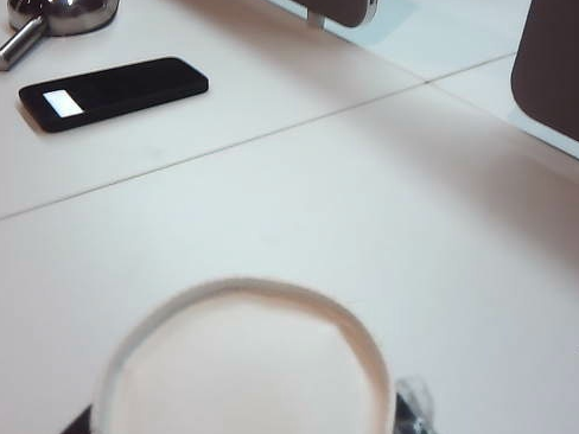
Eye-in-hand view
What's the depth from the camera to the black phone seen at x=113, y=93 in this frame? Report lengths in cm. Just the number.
51.3
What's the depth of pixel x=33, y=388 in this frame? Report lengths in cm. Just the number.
28.4
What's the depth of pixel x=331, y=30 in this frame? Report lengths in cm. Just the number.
69.4
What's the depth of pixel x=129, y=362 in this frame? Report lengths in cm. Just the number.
9.9
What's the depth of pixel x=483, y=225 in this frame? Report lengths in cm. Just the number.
39.4
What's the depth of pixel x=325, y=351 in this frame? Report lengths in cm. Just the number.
10.3
